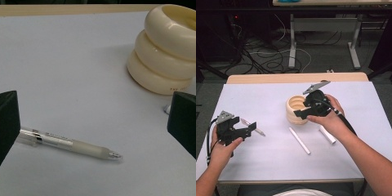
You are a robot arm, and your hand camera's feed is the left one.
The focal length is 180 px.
* **the surface at column 60, row 34 vs the surface at column 44, row 186 closest:** surface at column 44, row 186
* **the surface at column 159, row 137 depth (meters):** 0.222
* **point-to-point distance the surface at column 44, row 186–the surface at column 147, row 76 (meters):** 0.191
* **z offset the surface at column 69, row 15 from the surface at column 147, row 76 (meters):** 0.124
* **depth at the surface at column 26, row 77 (meters):** 0.230
* **camera range to the surface at column 174, row 149 (meters):** 0.216
